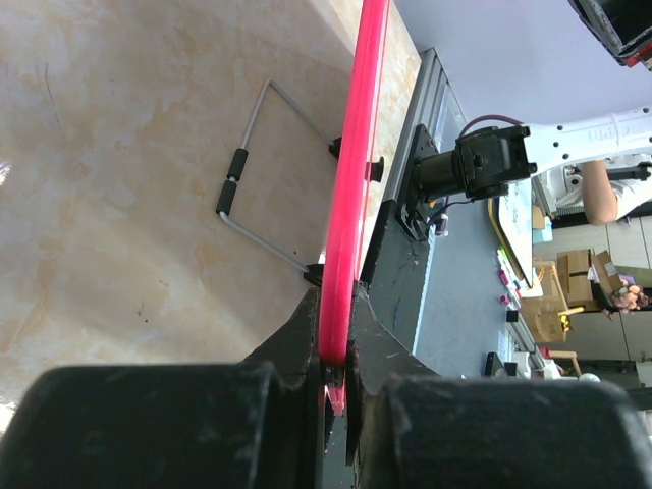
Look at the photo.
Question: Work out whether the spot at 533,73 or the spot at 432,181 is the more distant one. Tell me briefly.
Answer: The more distant is the spot at 533,73.

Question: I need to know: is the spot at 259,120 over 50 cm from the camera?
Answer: No

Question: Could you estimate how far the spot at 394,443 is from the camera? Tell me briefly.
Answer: I'd say 3.1 cm.

